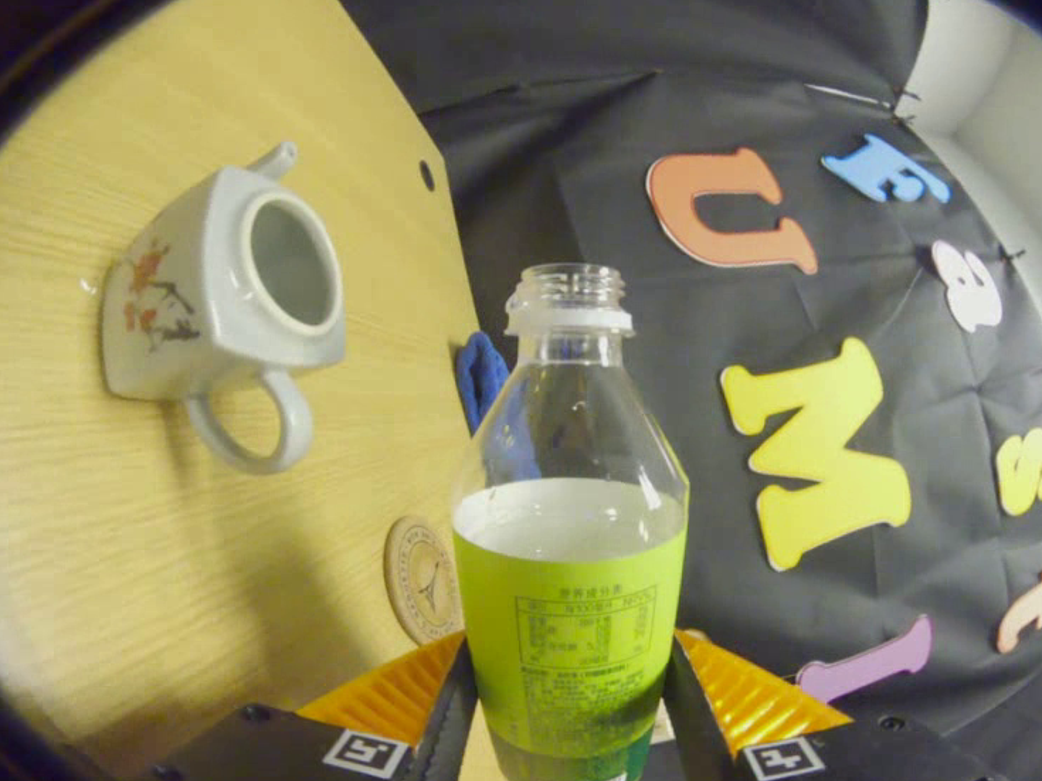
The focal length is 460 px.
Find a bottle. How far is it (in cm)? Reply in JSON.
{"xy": [572, 484], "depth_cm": 9.7}
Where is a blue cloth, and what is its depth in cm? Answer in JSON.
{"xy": [471, 384], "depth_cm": 48.2}
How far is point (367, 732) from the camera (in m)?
0.069
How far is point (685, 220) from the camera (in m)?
0.719
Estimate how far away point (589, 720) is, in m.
0.099
